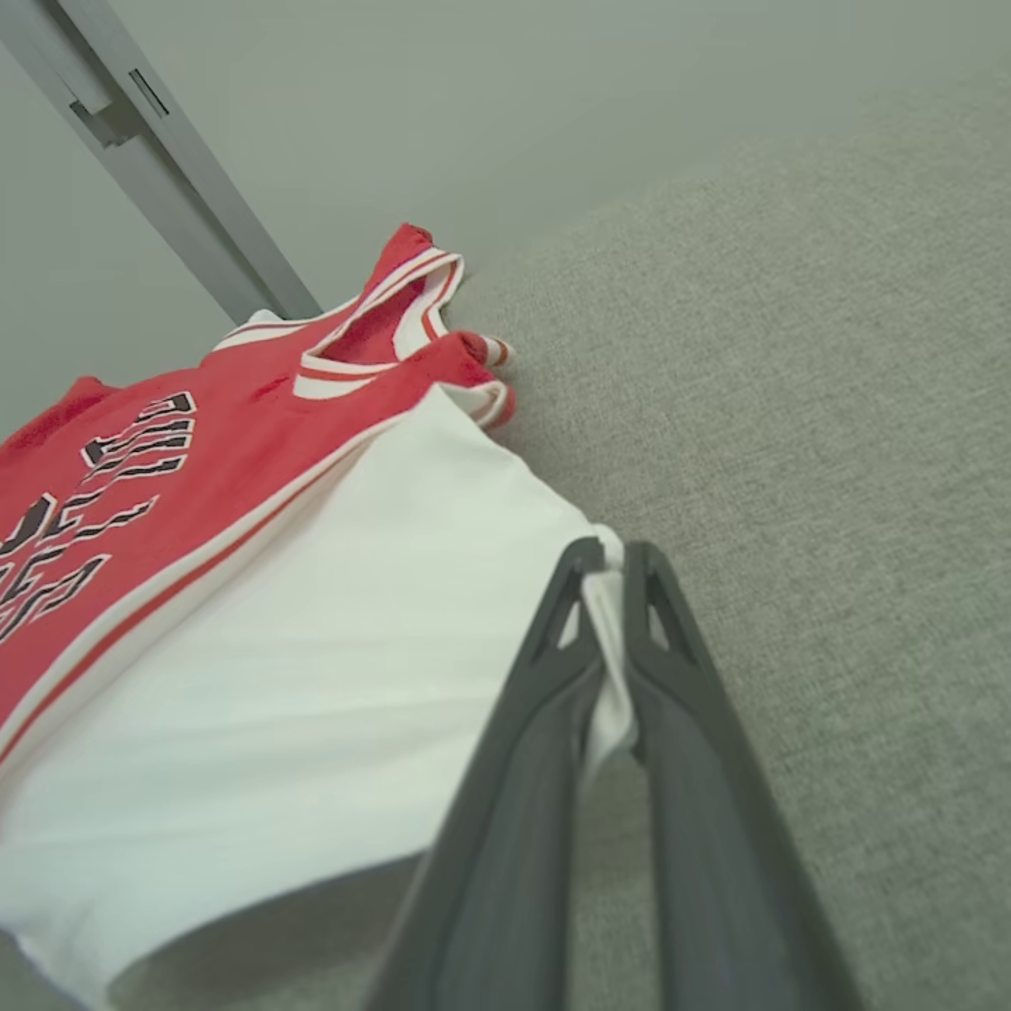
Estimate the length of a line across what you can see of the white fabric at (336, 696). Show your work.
Physical size ≈ 13.0 cm
Endpoints: (39, 967), (558, 496)
Apparent size = √((558 − 39)² + (967 − 496)²) = 701 px
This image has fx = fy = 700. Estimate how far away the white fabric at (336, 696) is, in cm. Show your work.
Depth = focal length × physical size / apparent size = 700 × 13.0 / 701 = 13.0 cm
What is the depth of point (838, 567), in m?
0.140
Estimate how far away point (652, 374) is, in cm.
20.6
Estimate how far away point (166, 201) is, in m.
0.563
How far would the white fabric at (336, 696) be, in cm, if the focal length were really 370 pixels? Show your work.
Depth = focal length × physical size / apparent size = 370 × 13.0 / 701 = 6.9 cm
